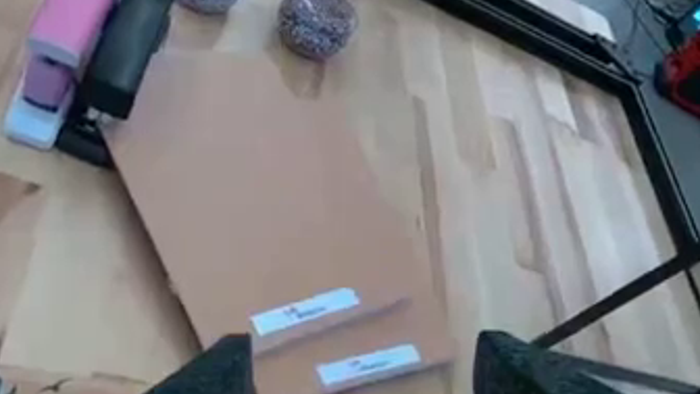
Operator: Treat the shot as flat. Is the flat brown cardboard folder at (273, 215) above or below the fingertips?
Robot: above
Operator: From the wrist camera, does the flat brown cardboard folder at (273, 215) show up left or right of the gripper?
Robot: left
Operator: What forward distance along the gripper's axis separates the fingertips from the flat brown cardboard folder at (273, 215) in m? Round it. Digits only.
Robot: 0.34
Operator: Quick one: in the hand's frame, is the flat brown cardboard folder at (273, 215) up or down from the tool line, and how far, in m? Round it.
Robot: down by 0.08
